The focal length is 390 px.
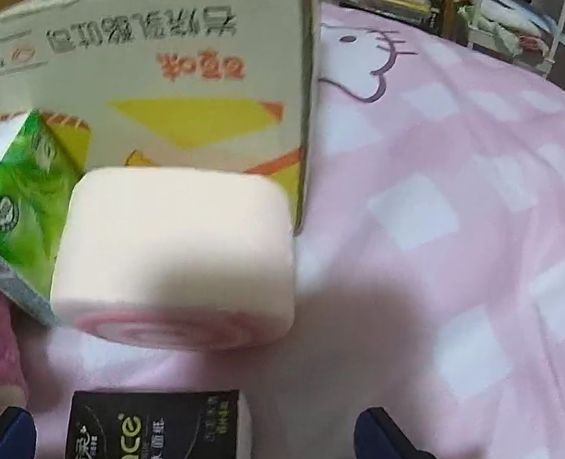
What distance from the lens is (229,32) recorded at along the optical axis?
0.09 metres

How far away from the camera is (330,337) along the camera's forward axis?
14.2 cm

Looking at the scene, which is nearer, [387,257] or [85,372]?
[85,372]

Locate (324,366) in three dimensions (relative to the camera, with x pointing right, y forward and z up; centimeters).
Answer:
(1.7, 13.5, -4.9)

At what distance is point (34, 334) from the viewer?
0.455 feet

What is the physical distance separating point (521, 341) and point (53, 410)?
0.659 feet

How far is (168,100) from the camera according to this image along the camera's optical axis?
0.12 meters

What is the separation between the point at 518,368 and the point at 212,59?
162 millimetres

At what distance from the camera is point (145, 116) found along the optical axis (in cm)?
12.1

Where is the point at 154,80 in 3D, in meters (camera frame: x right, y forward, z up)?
(-0.036, 0.109, 0.047)

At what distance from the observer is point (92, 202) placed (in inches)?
4.60

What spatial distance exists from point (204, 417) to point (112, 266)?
55mm

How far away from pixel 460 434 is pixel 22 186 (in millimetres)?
181

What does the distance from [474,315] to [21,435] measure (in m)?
0.17

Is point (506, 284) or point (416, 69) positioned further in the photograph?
point (416, 69)

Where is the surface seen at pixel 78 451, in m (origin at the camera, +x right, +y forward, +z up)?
(-0.067, 0.102, -0.075)

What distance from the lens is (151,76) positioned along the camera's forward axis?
0.11 metres

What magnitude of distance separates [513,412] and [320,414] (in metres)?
0.08

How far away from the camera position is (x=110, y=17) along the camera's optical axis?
0.291 ft

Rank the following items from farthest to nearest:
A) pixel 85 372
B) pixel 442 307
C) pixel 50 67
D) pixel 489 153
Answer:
pixel 489 153, pixel 442 307, pixel 85 372, pixel 50 67

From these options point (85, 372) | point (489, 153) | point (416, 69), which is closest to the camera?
point (85, 372)

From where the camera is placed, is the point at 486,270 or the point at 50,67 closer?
the point at 50,67

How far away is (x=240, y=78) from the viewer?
0.11 metres
